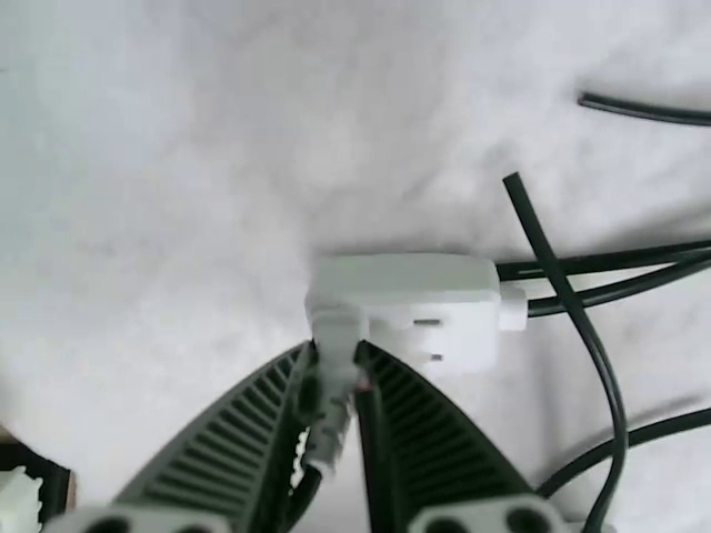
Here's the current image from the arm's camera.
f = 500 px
The surface at column 421, row 277 is how far from the small white plug @ column 330, row 333? Measure in centimetres.
2.6 centimetres
Depth estimate for the small white plug @ column 330, row 333, please. Measure in centimetres.
12.2 centimetres
Estimate depth: the white socket block @ column 407, row 298. Measure in centimetres.
12.3 centimetres
From where this photo was taken, how far away is the surface at column 382, row 410? Measure in centimetres.
10.2 centimetres
What's the straight distance from the surface at column 573, row 341 over to the white socket block @ column 407, row 298? Measure in centimetres.
4.4 centimetres
What's the z-distance of the surface at column 523, row 515 from the camera? Measure in centimetres.
7.6 centimetres
Camera-to-surface at column 649, row 265 range? Measure in centimetres.
11.5 centimetres
What is the distance between the camera and the surface at column 572, row 501? Measure in centimetres.
15.1 centimetres
